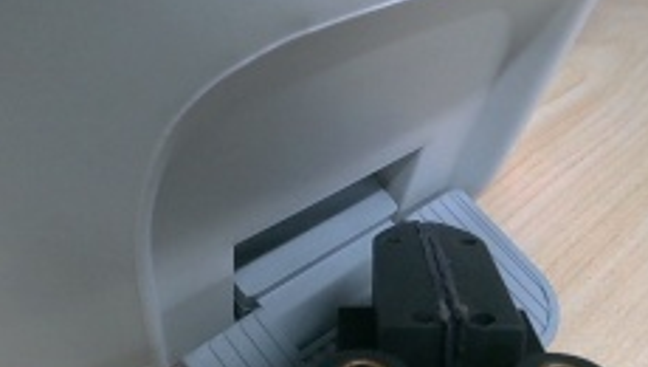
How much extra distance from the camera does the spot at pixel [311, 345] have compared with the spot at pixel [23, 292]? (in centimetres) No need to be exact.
3
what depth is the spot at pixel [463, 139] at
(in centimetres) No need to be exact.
12
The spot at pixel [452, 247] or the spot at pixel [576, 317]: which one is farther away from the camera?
spot at pixel [576, 317]
